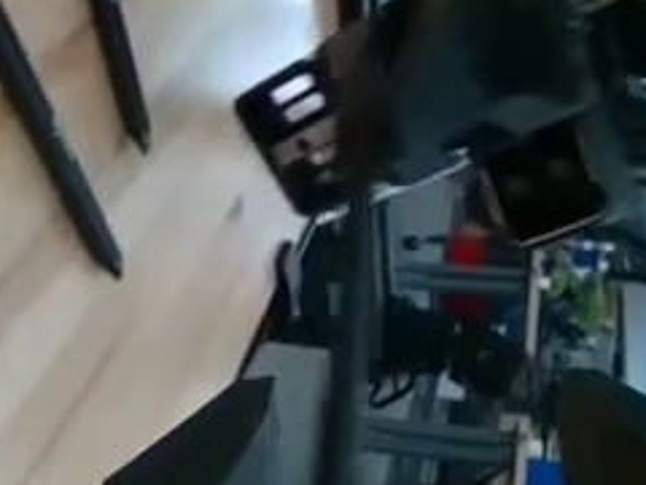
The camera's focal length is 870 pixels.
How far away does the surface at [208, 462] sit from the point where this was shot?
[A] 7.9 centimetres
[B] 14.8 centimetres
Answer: [A]
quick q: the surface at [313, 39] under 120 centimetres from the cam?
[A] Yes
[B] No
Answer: [A]
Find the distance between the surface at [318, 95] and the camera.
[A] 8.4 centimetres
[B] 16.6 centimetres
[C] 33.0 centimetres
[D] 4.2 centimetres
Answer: [C]
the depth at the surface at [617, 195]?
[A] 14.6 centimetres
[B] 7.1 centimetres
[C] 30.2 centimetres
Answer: [C]
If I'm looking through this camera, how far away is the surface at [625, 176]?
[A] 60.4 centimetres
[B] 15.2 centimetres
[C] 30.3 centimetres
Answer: [C]
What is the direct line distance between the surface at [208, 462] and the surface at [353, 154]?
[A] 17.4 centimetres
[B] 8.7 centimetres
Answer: [A]
